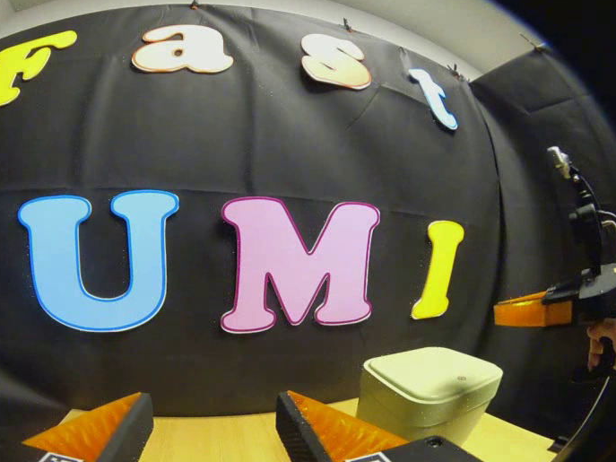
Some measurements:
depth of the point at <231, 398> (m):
0.562
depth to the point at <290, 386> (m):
0.619
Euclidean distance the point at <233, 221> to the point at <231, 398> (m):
0.477
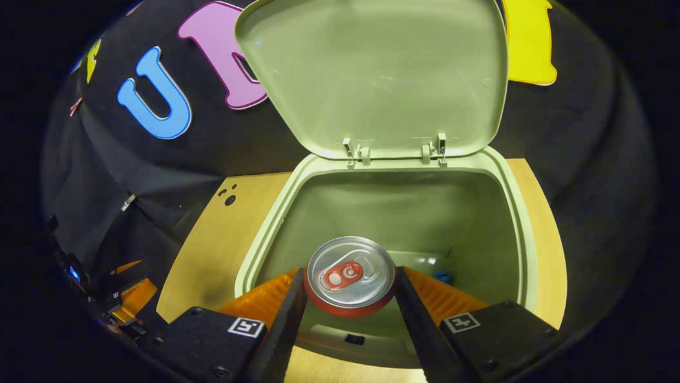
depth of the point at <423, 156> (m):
0.168
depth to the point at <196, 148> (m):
0.539
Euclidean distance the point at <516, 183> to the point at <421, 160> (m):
0.089
